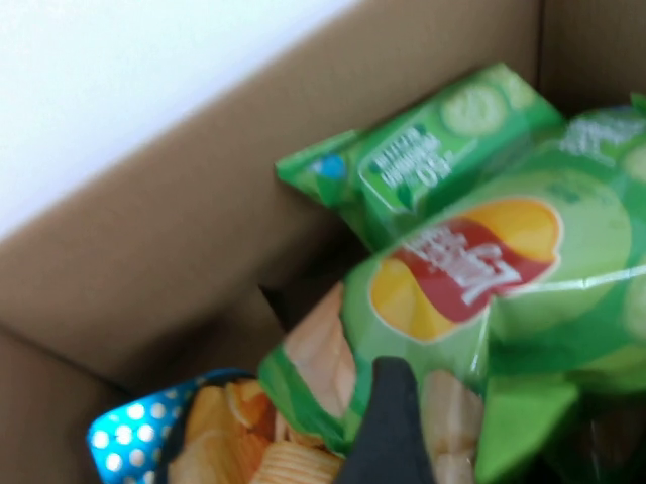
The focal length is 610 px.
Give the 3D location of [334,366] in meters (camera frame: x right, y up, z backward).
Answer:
(0.006, -0.043, -0.224)

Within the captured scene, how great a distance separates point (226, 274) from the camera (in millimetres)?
327

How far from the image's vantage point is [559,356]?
176mm

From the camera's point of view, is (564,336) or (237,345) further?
(237,345)

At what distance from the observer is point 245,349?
0.347 m

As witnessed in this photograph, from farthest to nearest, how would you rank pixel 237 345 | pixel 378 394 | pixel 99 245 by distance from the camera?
pixel 237 345 → pixel 99 245 → pixel 378 394

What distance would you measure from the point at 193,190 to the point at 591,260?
170 millimetres

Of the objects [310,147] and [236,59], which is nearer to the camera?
[236,59]

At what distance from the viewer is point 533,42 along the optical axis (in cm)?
31.5

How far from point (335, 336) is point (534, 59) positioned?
19.8cm

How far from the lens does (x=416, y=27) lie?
27.1 centimetres

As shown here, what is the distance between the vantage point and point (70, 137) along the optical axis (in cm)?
23.7

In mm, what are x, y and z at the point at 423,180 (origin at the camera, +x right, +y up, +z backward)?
(44, 29, -258)

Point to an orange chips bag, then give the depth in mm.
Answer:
[233,443], 257 mm

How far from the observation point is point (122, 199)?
0.854ft

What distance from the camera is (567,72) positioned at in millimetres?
310

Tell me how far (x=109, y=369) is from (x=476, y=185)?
8.40 inches

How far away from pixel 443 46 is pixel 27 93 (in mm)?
180
